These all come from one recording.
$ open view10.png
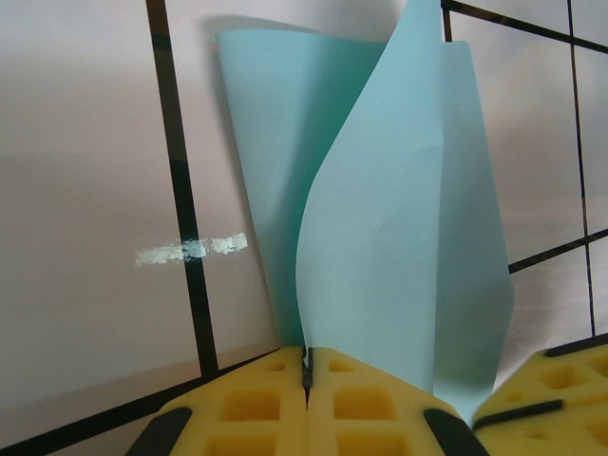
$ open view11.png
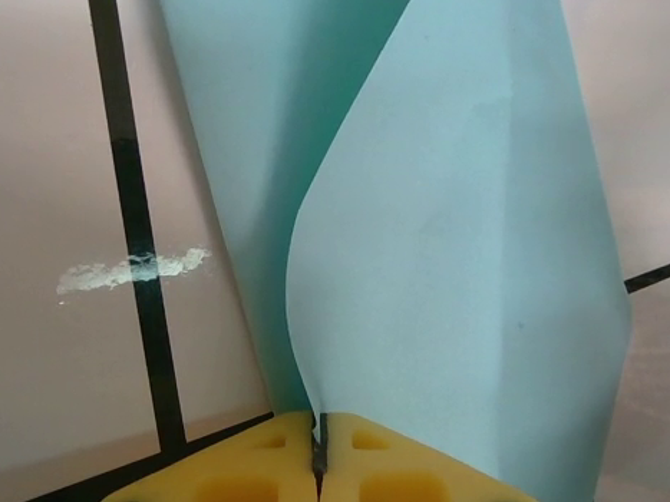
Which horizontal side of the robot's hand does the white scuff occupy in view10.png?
left
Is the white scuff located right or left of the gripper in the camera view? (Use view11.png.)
left
